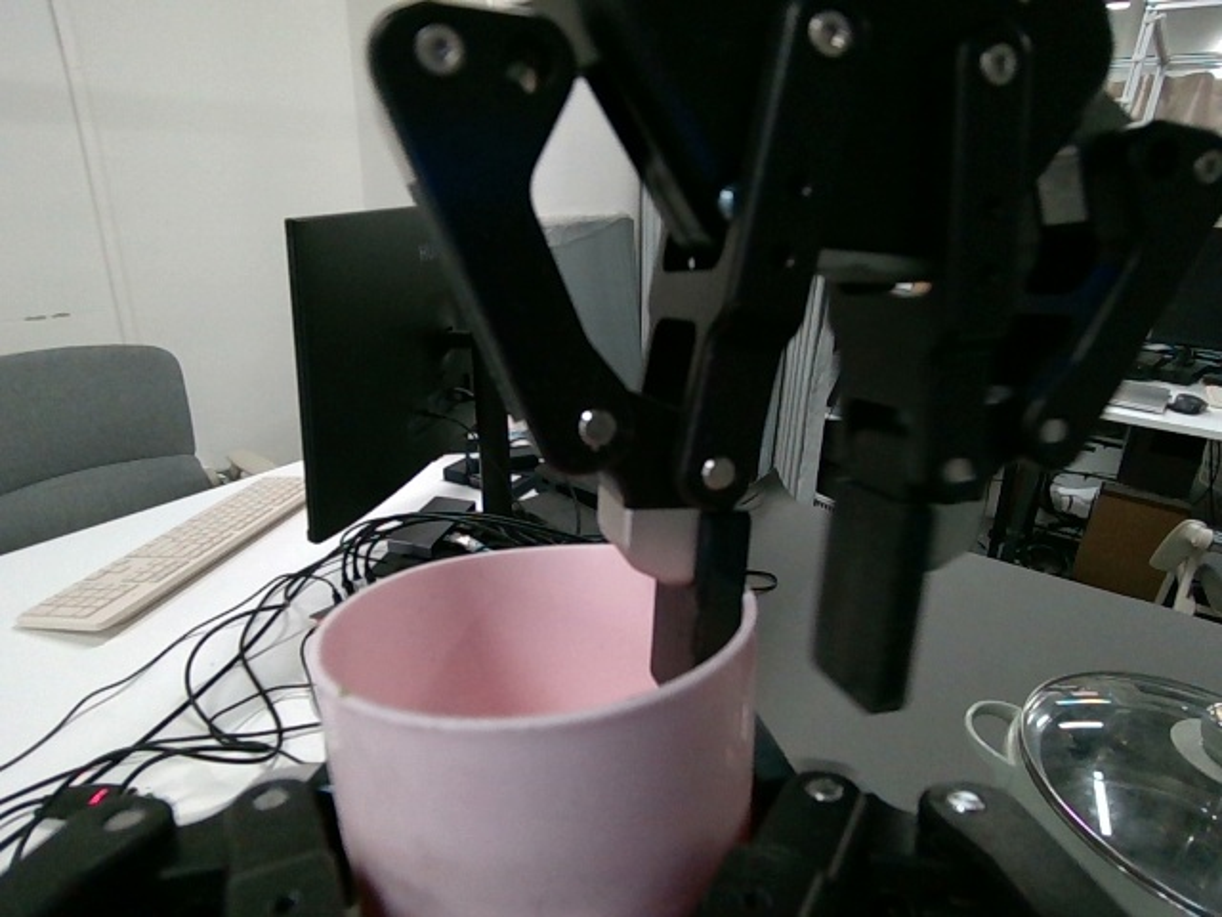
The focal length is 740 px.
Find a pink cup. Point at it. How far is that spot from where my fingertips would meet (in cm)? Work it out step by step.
Where the fingertips would meet: pixel (570, 746), depth ~ 16.4 cm
Pink cup: pixel (520, 774), depth ~ 8.9 cm
Ahead = object depth - fingertip depth = 8.9 - 16.4 = -7.5 cm
Right of the fingertips ~ -0.1 cm
Down from the fingertips ~ -2.5 cm
Total distance = sqrt(ahead**2 + right**2 + down**2) = sqrt((-7.5)**2 + (-0.1)**2 + (-2.5)**2) = 7.9 cm
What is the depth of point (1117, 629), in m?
0.90
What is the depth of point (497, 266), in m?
0.10
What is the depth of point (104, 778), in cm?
64.1
